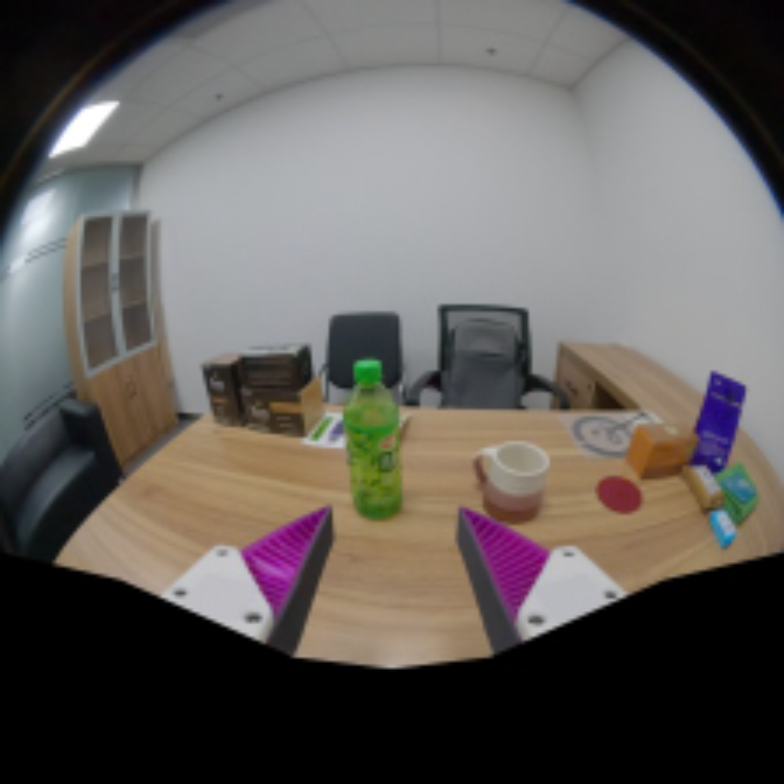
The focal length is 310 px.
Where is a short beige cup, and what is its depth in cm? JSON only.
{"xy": [516, 474], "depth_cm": 37.6}
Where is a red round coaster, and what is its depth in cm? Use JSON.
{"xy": [621, 498], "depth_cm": 40.0}
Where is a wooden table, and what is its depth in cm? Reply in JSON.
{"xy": [393, 596], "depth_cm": 31.0}
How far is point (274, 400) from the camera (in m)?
0.634
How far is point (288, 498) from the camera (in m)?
0.480
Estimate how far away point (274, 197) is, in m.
1.611
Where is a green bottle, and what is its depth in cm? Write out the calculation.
Position in the image: (372, 439)
Opposite edges: (348, 441), (400, 441)
Apparent size = 400 − 348 = 52 px
True size ≈ 6.9 cm
Depth = focal length × true size ÷ apparent size = 310 × 6.9 ÷ 52 = 41.1 cm
